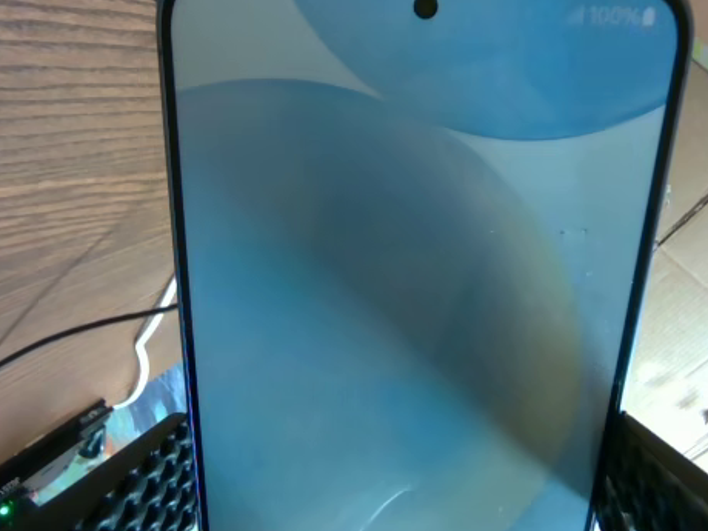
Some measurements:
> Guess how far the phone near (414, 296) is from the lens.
~77 millimeters
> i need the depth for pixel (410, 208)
~73 millimeters
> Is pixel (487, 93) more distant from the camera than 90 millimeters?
no
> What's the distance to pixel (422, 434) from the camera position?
~84 millimeters
